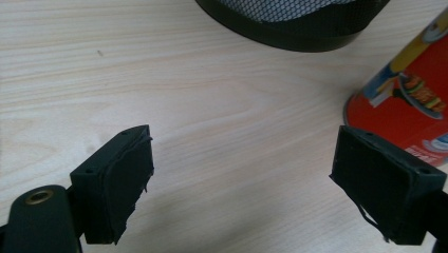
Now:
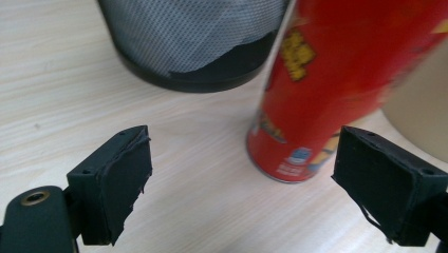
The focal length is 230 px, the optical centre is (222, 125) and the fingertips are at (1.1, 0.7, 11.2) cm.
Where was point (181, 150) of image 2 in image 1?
[268, 110]
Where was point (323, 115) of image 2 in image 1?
out of view
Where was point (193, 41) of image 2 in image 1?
out of view
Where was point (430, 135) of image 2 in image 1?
out of view
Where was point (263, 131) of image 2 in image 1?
[400, 100]
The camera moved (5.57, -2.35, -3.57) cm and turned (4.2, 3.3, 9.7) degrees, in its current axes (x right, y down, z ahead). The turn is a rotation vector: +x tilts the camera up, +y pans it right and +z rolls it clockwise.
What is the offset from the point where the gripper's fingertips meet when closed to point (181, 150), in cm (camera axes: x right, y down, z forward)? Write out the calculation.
Match in image 1: (268, 110)
Lens distortion: small
Without the rotation = (268, 110) rotated by (-4.2, -3.3, -9.7) degrees = (253, 121)
Shift in x = 253 - 181 = 72 px
Pixels from centre = 253 - 222 = 31 px
Depth = (focal length * move right - pixels from centre * move ahead) / shift = (230 * 5.57 - 31 * (-3.57)) / 72 = (1281.1 - (-110.67)) / 72 = 1391.77 / 72 = 19.3 cm
Right of the camera = (x - centre x) * depth / focal length = (181 - 222) * 19.3 / 230 = -3.4 cm
Down from the camera = (y - centre y) * depth / focal length = (150 - 125) * 19.3 / 230 = 2.1 cm
Offset = (right, down, depth) - fingertips = (-3.4, 2.1, 19.3) - (1.1, 0.7, 11.2) = (-4.5, 1.4, 8.1) cm
Between the fingers? no
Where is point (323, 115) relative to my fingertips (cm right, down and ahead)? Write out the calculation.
Match in image 1: out of view, so can't triangulate
Estimated depth ≈ 12.1 cm
Right of the camera = (x - centre x) * depth / focal length = (323 - 222) * 12.1 / 230 = 5.3 cm
Down from the camera = (y - centre y) * depth / focal length = (115 - 125) * 12.1 / 230 = -0.5 cm
Offset = (right, down, depth) - fingertips = (5.3, -0.5, 12.1) - (1.1, 0.7, 11.2) = (4.2, -1.2, 0.9) cm
Between the fingers? maybe
